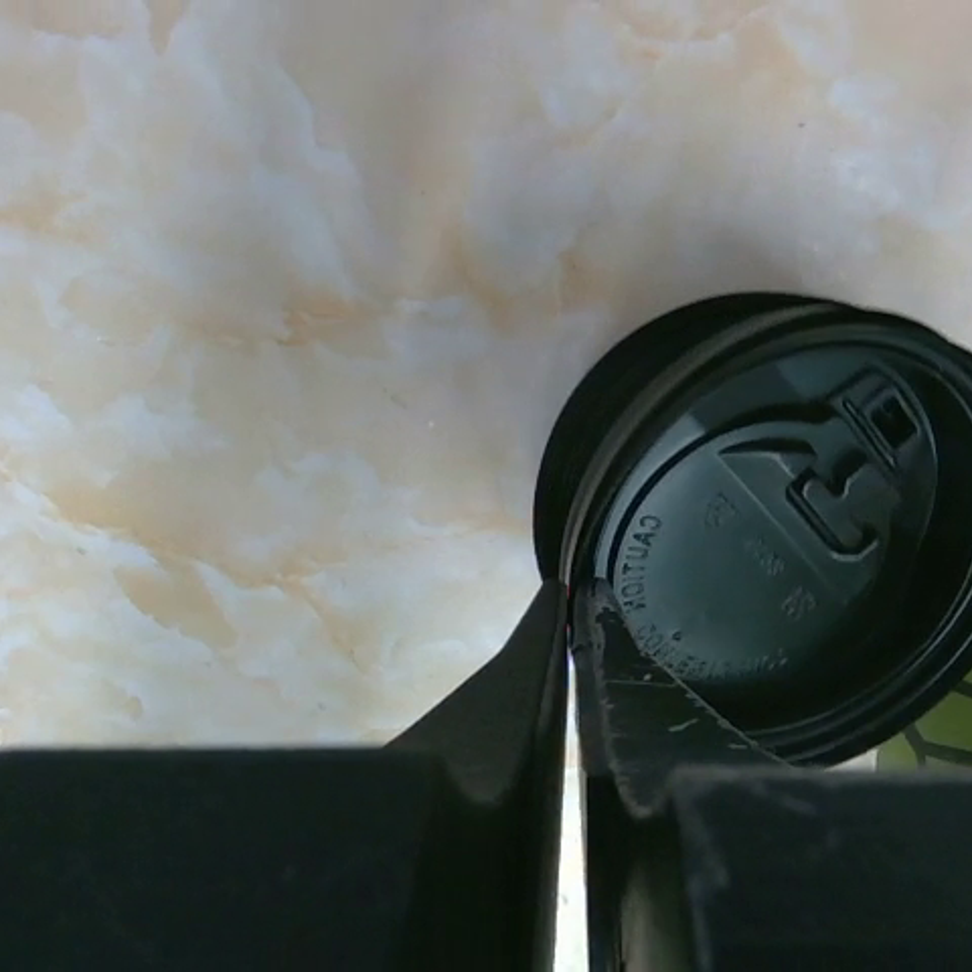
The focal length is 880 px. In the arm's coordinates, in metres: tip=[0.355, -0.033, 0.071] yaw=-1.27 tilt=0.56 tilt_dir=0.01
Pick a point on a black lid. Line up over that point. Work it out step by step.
Black lid: pixel (788, 484)
Spot straight below the gripper: (533, 498)
Offset right in the image ≈ 0.043 m
Offset up in the image ≈ 0.014 m
Image right, in the arm's axes = (cos(yaw), sin(yaw)) = (cos(-1.27), sin(-1.27)) = (0.296, -0.955)
Image up, in the arm's axes = (-sin(yaw), cos(yaw)) = (0.955, 0.296)
Move = offset right × image right + offset up × image up = 0.043 × (0.296, -0.955) + 0.014 × (0.955, 0.296) = (0.026, -0.037) m
New position = tip + move = (0.355, -0.033) + (0.026, -0.037) = (0.381, -0.070) m
Distance to move = √(0.026² + (-0.037)²) = 0.045 m
Lined up already (within 0.02 m)? 0.045 ≥ 0.02, so no
